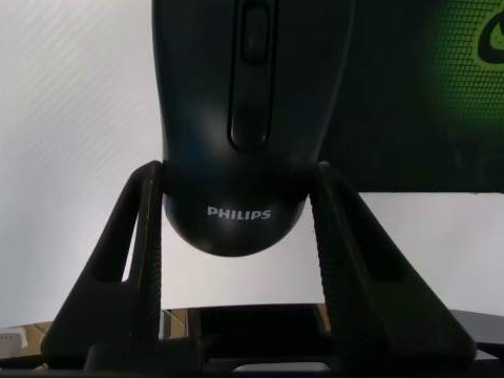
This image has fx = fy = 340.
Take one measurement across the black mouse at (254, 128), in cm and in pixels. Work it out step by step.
Actual span ~ 5.0 cm
Edges: (163, 128), (326, 128)
Apparent span = 326 - 163 = 163 px
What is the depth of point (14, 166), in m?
0.23
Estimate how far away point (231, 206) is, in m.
0.11
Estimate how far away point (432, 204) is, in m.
0.28
